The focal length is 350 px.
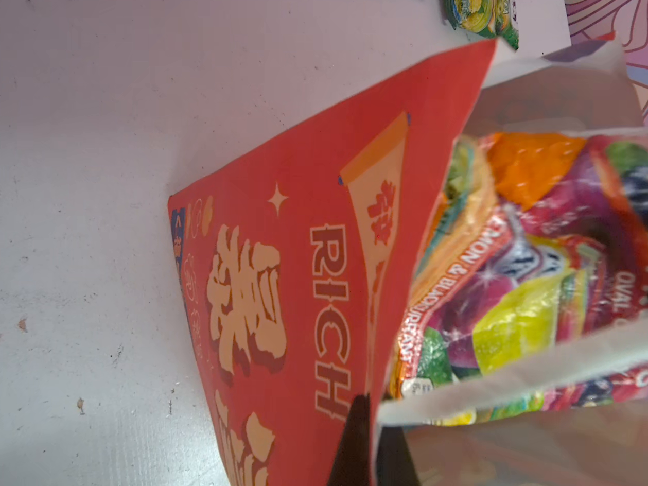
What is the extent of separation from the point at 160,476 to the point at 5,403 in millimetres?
111

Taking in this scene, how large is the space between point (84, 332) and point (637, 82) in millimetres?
866

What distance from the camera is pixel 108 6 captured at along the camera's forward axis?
11.12 inches

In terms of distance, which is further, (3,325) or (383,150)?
(3,325)

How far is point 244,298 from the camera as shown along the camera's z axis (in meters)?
0.144

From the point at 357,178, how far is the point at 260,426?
93 mm

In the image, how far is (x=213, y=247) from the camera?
0.180m

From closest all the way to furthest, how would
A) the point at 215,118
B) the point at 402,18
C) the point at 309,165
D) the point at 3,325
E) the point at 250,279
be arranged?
the point at 309,165
the point at 250,279
the point at 3,325
the point at 215,118
the point at 402,18

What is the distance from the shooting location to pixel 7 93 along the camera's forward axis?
0.258 m

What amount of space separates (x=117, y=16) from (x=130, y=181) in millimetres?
123

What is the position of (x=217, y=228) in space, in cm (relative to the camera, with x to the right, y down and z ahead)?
(-4.9, -0.7, 17.3)

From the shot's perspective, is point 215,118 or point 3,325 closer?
point 3,325

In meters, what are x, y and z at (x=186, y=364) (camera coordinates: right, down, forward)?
(-0.107, 0.089, 0.297)

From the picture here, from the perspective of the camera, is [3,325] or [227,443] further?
[3,325]

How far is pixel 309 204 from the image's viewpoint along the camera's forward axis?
104 mm

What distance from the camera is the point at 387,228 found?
0.078 meters

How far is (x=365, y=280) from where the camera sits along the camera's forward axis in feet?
0.277

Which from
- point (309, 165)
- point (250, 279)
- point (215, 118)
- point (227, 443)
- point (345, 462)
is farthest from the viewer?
point (215, 118)

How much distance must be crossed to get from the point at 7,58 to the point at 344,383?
316 mm

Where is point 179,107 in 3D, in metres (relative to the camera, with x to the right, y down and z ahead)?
(-0.118, -0.106, 0.300)

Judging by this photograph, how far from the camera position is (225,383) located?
0.162 metres

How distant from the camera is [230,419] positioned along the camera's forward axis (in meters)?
0.157

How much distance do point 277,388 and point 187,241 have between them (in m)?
0.143
